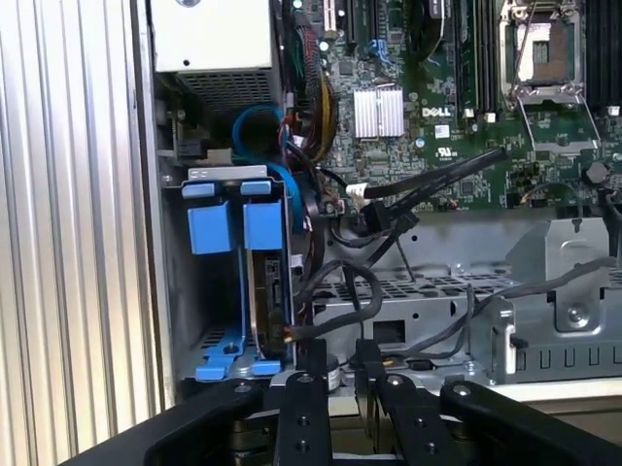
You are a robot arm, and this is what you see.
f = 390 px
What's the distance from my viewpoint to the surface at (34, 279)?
368 mm.
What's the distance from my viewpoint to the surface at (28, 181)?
363 mm.
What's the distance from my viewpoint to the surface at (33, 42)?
358 mm.
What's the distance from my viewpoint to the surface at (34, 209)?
365 mm.
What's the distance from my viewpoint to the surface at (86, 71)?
362 mm.
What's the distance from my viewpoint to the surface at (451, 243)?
372 mm.
